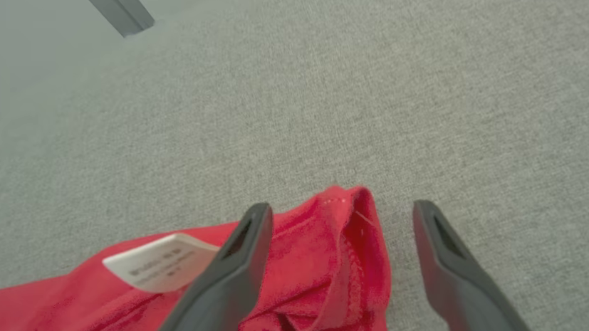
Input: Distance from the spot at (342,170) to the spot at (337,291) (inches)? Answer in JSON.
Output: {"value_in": 2.6}
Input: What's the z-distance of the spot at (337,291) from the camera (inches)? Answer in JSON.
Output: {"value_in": 5.0}
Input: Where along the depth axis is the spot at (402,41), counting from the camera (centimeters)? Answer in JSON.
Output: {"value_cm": 21.4}
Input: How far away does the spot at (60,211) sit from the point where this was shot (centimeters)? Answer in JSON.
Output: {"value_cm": 24.1}
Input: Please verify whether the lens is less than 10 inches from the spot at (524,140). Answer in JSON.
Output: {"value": true}
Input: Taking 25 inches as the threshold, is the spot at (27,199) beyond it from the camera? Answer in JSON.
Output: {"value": false}
